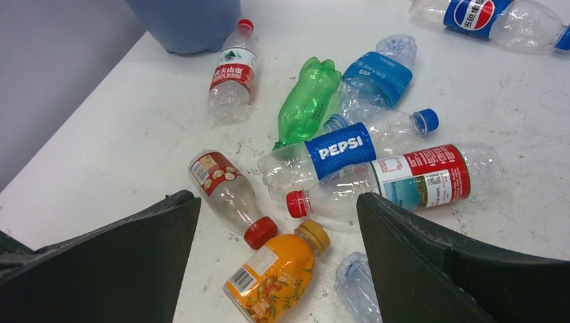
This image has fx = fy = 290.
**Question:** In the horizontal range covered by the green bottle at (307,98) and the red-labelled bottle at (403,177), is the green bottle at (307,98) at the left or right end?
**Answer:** Left.

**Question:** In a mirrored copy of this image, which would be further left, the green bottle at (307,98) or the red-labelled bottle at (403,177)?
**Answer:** The red-labelled bottle.

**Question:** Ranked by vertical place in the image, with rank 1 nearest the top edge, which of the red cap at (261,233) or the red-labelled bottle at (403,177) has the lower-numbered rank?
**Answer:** The red-labelled bottle.

